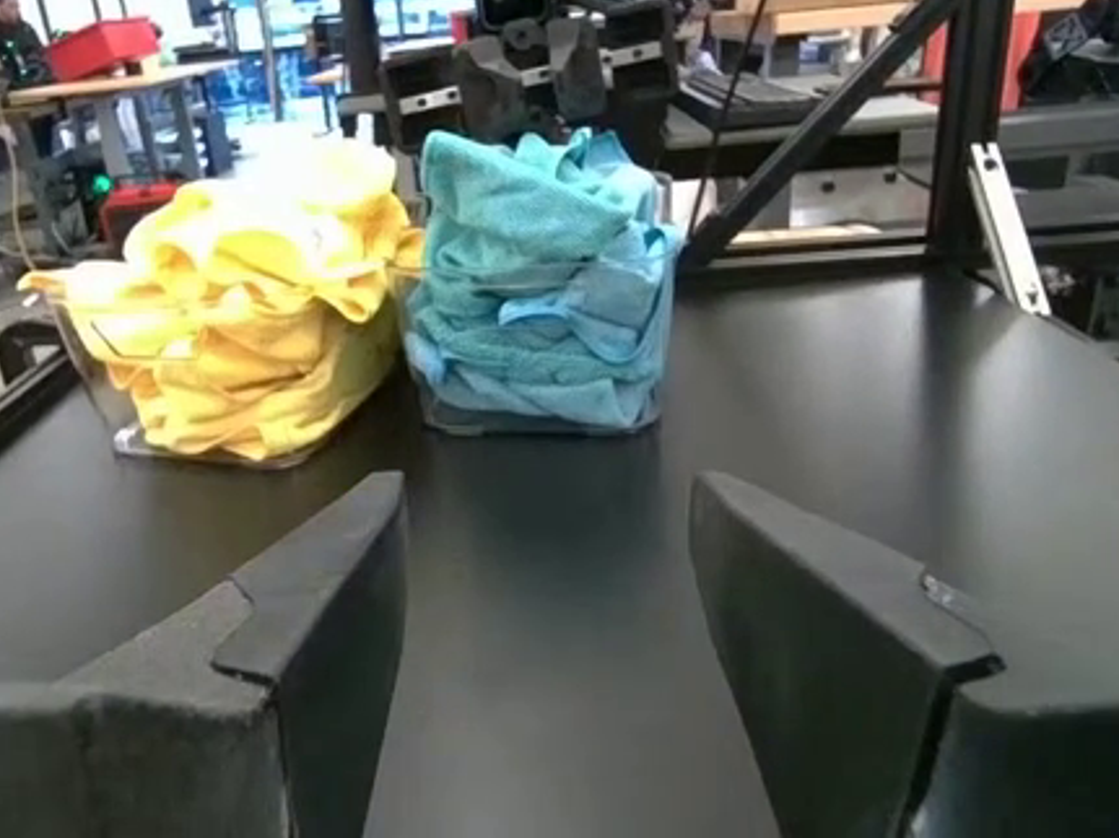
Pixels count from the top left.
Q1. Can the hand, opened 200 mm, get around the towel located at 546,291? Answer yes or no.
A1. Yes.

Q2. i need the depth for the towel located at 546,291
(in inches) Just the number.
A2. 17.8

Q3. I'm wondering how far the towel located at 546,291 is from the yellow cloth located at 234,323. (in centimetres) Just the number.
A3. 17.0

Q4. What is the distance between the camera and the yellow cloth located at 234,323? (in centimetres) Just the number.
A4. 45.8

